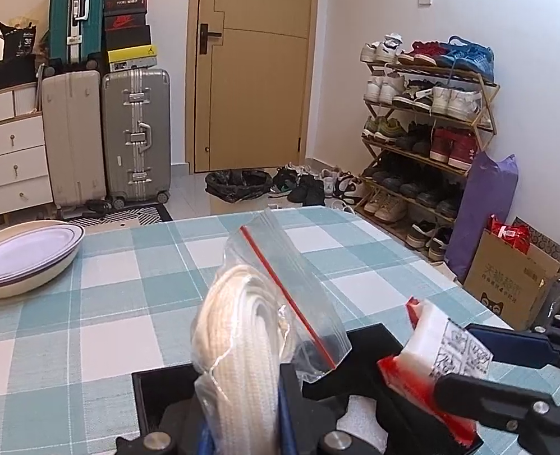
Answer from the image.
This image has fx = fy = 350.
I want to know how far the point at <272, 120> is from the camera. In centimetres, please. ~248.7 centimetres
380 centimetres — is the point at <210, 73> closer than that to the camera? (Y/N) Y
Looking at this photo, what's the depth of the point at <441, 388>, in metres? ~0.123 metres
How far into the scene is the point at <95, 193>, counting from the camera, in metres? ~1.633 metres
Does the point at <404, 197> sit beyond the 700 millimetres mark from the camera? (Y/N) Y
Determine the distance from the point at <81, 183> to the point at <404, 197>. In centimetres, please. ~162.5 centimetres
